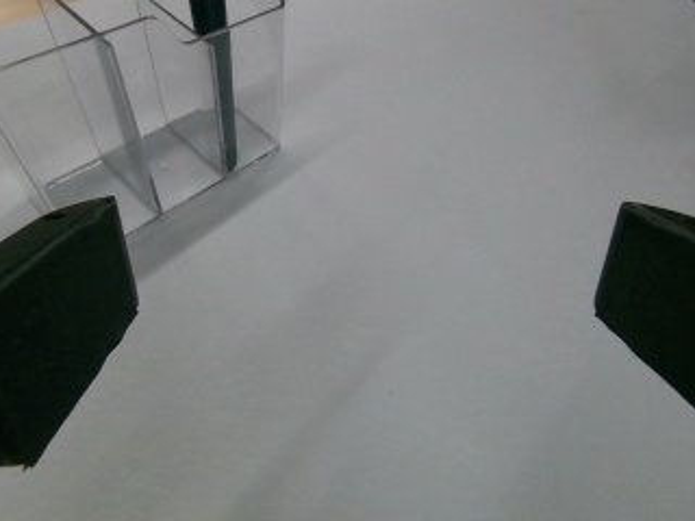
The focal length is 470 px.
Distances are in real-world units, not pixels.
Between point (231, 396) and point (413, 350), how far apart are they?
0.083m

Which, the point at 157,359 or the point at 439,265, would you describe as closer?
the point at 157,359

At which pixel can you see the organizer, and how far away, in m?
(140,120), 0.192 m

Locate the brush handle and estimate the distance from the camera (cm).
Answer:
(218, 90), 21.1 cm

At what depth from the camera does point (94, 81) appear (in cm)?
16.5

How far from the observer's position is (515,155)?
0.303 meters

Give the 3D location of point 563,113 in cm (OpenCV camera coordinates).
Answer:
(15.2, -10.3, 33.4)

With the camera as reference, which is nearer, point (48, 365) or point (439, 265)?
point (48, 365)

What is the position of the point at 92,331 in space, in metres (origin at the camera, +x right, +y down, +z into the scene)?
(-0.041, 0.011, 0.074)

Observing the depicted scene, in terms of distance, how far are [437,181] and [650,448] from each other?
0.551 feet

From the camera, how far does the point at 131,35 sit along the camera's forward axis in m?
0.164

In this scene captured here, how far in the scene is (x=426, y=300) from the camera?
231 millimetres

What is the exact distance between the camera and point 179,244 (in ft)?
0.766

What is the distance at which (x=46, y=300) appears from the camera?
64 mm

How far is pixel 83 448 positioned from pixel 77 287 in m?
0.138

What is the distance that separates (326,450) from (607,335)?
14.8 cm

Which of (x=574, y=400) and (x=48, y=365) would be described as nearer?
(x=48, y=365)

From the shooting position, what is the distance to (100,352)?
76 millimetres

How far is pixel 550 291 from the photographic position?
24.4 centimetres
